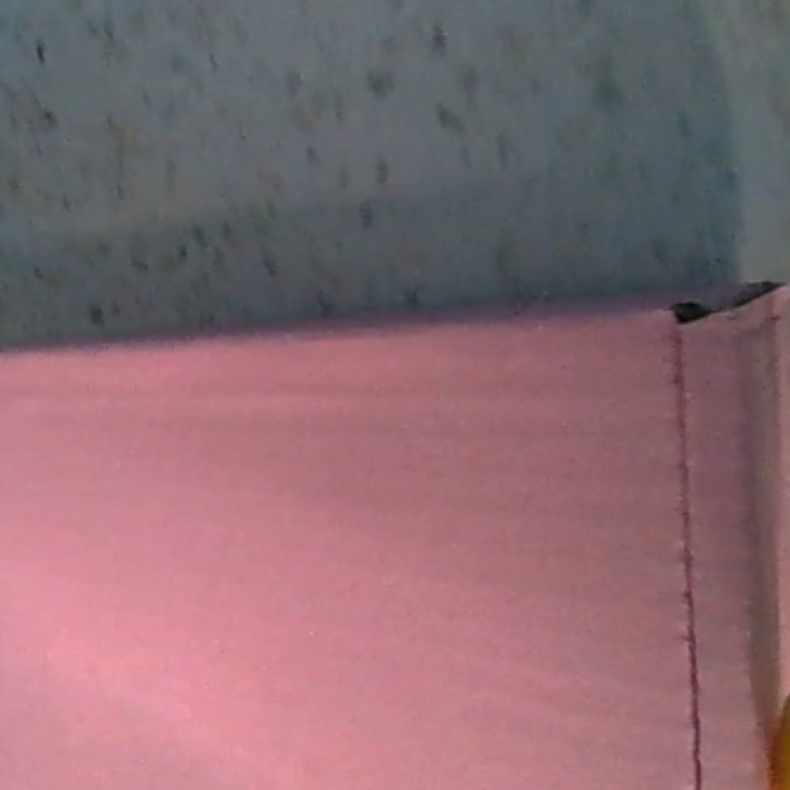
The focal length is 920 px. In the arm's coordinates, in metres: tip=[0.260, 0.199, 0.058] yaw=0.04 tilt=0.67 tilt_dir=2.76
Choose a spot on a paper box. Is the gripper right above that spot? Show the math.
Paper box: at (243, 626)
Spot straight below the gripper: (392, 673)
Error right in the picture ≈ -0.023 m
Error up in the picture ≈ 0.000 m
Picture right, in the arm's axes = (cos(yaw), sin(yaw)) = (cos(0.04), sin(0.04)) = (0.999, 0.040)
Picture up, in the arm's axes = (-sin(yaw), cos(yaw)) = (-0.040, 0.999)
Move = error right · picture right + error up · picture up = -0.023 · (0.999, 0.040) + 0.000 · (-0.040, 0.999) = (-0.023, -0.001) m
Goal = tip + move = (0.260, 0.199) + (-0.023, -0.001) = (0.237, 0.198) m
Distance to move = √((-0.023)² + (-0.001)²) = 0.023 m
Lined up (within 0.02 m)? 0.023 ≥ 0.02, so no
